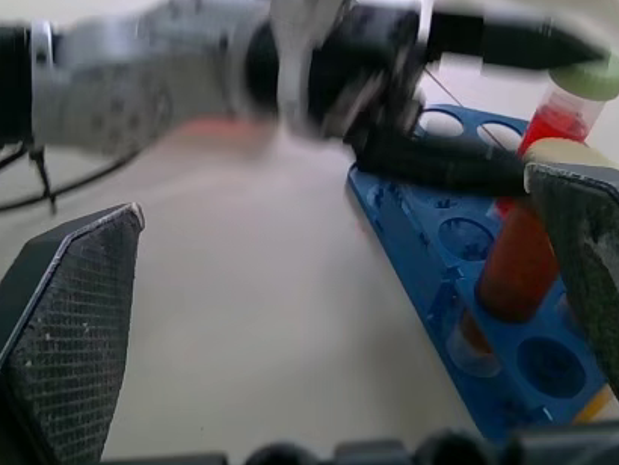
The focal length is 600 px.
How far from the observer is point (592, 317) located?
8.6 centimetres

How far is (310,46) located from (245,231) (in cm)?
12.8

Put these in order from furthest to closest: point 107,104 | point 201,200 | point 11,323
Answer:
point 201,200 → point 107,104 → point 11,323

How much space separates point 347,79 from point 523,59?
86mm

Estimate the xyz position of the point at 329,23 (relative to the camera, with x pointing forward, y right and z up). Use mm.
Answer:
(218, 8, 78)

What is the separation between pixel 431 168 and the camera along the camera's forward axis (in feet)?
0.79

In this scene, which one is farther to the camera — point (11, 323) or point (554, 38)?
point (554, 38)

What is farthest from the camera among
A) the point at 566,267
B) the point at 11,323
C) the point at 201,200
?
the point at 201,200

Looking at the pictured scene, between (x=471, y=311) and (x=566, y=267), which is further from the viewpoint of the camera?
(x=471, y=311)

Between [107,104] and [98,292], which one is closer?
[98,292]

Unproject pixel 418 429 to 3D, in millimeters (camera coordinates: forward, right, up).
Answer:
(268, 47, -85)

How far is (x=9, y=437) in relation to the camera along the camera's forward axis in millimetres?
64

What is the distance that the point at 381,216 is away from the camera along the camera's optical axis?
12.96 inches

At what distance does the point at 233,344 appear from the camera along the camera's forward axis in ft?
0.91

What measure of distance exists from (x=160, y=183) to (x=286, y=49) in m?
0.14

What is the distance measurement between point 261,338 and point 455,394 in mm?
93

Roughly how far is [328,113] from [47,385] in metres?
0.19

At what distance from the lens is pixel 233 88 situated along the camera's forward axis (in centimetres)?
24.6

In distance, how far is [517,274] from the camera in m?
0.23

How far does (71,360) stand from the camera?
0.240 ft

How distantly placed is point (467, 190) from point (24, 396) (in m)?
0.20

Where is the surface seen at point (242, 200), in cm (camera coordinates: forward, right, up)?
(34.2, -3.9, 1.9)

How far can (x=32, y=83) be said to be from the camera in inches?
9.28
